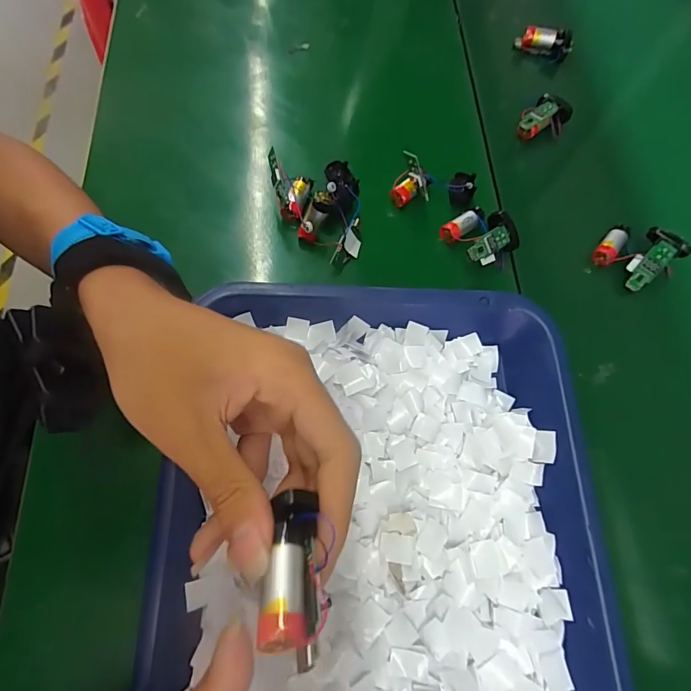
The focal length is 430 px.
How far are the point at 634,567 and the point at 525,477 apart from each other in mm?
1012

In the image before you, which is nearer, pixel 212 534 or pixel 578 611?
pixel 212 534

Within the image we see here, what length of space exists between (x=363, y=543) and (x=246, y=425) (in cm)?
11.2

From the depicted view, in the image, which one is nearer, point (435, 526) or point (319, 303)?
point (435, 526)

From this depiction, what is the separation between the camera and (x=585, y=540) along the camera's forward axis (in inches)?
10.05

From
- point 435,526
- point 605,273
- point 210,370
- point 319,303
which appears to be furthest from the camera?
point 605,273

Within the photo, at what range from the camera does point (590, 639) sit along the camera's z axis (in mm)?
242

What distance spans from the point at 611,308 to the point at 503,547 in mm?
978

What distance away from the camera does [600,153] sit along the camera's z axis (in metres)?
0.894

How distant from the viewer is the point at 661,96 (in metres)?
0.775

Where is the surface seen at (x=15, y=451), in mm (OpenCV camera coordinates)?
(-240, 76, 309)

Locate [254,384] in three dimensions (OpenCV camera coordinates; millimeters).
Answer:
(-35, 15, 162)

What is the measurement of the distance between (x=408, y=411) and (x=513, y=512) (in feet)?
0.288

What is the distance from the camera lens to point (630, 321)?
1044 millimetres

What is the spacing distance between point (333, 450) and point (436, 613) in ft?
0.490

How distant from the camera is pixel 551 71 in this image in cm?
45.5

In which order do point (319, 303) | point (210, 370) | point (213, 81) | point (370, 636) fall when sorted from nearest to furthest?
point (210, 370), point (370, 636), point (319, 303), point (213, 81)

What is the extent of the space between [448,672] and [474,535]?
7.2cm

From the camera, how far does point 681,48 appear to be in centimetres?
70.6

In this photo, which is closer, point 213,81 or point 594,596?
point 594,596

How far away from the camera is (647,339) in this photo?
1.030 meters

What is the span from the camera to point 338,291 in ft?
0.941

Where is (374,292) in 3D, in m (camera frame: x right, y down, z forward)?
(0.019, -0.036, 0.291)
